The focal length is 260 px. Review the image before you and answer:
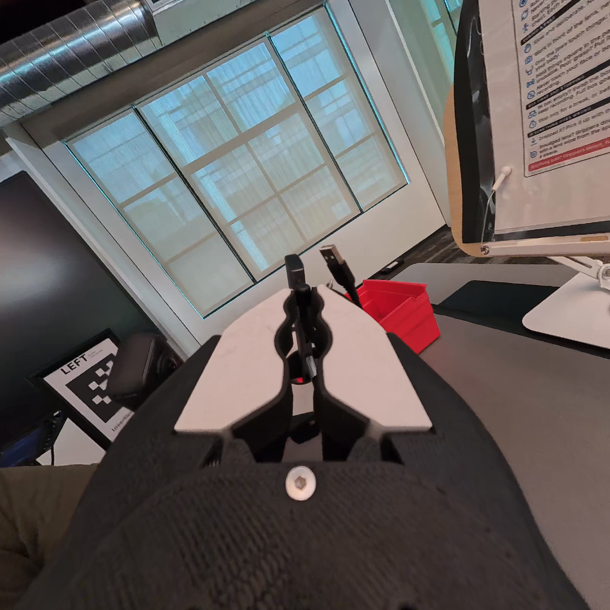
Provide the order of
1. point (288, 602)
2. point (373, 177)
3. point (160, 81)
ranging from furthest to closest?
point (373, 177) > point (160, 81) > point (288, 602)

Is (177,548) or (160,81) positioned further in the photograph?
(160,81)

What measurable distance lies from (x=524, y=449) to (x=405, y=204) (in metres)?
3.396

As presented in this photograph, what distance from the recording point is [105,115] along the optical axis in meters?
2.382

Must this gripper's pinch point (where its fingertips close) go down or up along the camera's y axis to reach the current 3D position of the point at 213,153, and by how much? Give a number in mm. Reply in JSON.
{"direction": "up", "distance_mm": 1583}

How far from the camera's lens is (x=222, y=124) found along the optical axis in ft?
8.762

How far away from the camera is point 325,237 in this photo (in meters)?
3.046

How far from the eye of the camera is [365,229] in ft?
10.211

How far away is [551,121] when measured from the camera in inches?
9.69

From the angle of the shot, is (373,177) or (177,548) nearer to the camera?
(177,548)

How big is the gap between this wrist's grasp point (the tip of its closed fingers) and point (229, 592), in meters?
0.119

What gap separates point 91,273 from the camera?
124.5 cm

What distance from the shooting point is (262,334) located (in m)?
0.096

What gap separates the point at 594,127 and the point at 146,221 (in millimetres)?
3138

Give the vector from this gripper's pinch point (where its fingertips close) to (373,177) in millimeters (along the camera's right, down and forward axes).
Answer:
(831, -1541, 2969)

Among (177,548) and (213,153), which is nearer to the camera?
(177,548)

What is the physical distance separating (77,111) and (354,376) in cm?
347.4

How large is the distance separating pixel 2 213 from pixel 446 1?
4.720 meters

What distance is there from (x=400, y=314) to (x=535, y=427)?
0.203 meters

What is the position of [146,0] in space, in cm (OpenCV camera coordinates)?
(-100.9, -194.2, 163.1)

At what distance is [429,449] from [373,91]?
379.4cm

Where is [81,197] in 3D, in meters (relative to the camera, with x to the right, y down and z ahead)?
(-2.097, -1.013, 2.404)

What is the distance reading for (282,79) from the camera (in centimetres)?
273.9

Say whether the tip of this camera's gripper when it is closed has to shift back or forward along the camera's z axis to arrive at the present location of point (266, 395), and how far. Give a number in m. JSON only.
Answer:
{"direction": "back", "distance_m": 0.073}

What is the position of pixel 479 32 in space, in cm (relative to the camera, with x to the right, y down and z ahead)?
(19.2, -30.0, 28.2)

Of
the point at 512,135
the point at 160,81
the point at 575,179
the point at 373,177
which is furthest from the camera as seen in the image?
the point at 373,177

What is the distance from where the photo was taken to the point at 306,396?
20.7cm
